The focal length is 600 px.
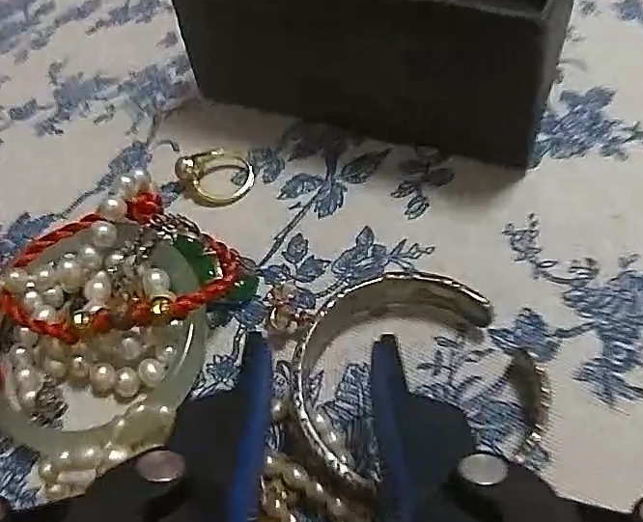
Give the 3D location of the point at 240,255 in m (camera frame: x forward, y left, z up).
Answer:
(0.177, 0.024, 0.002)

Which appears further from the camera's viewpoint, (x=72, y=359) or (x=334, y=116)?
(x=334, y=116)

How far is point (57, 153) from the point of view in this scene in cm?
21.9

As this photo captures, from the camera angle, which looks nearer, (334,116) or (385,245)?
(385,245)

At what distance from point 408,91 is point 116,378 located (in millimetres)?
120

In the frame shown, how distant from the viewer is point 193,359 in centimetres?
15.0

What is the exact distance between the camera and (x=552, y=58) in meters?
0.168

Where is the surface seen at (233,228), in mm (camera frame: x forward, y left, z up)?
(184, 27, 10)

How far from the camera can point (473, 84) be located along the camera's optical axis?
0.163m

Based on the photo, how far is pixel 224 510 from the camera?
0.075 m

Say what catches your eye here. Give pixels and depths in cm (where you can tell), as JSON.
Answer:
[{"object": "gold ring", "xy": [213, 175]}, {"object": "red cord bracelet", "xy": [122, 310]}, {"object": "silver cuff", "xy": [421, 300], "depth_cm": 15.8}, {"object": "open black box", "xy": [382, 40], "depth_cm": 16.5}, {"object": "jade bangle", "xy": [93, 425]}]

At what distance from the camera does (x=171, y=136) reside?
0.215 meters

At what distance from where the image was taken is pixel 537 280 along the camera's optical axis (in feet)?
0.518

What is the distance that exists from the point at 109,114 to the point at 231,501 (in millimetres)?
194

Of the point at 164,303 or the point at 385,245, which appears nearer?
the point at 164,303

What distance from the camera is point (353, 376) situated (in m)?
0.149

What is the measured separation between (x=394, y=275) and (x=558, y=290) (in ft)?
0.153

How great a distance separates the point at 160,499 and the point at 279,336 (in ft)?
0.282
